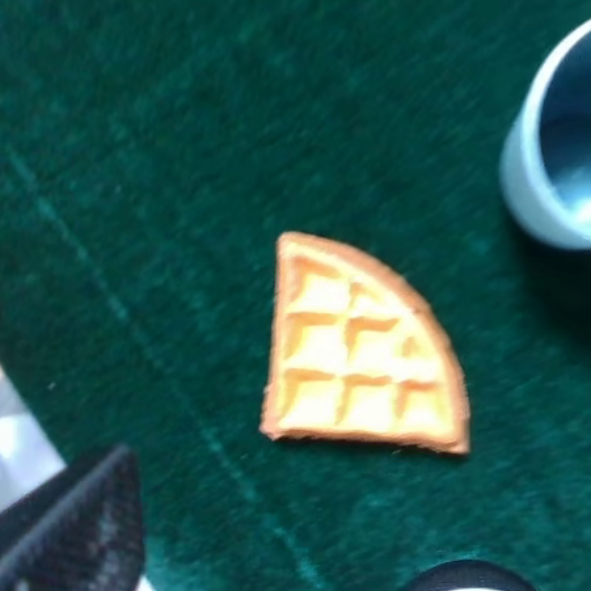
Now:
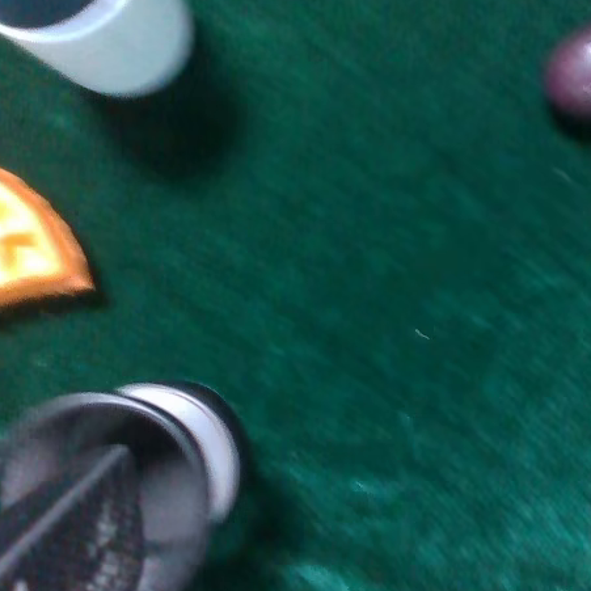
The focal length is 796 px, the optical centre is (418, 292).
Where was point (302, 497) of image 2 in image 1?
out of view
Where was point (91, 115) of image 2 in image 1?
[513, 252]
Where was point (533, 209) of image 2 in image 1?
out of view
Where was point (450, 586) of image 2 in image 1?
out of view
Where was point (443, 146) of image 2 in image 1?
out of view
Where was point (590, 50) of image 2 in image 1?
out of view
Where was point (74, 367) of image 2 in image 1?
[406, 516]
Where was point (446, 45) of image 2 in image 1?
out of view
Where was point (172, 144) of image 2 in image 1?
[586, 310]
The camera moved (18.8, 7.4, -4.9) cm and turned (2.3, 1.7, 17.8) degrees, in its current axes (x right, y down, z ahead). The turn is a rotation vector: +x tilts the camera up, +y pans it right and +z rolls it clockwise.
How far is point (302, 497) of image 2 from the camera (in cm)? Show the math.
In image 1: out of view, so can't triangulate
Estimated depth ≈ 40.4 cm
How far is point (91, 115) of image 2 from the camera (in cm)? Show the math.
In image 1: (513, 252)
Lens distortion: small
With the camera's turn undone = (513, 252) rotated by (-2.3, -1.7, -17.8) degrees = (478, 260)
Parallax in x = 478 − 91 = 387 px
Pixels from centre = 478 − 418 = 60 px
Depth = (focal length × move right − pixels from centre × move ahead) ÷ parallax = (796 × 18.8 − 60 × (-4.9)) ÷ 387 = (14964.8 − (-294)) ÷ 387 = 15258.8 ÷ 387 = 39.4 cm
